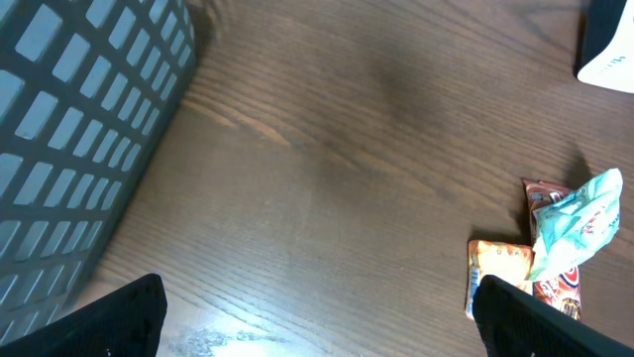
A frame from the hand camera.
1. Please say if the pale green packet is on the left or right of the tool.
Easy: right.
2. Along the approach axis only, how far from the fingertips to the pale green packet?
17.1 cm.
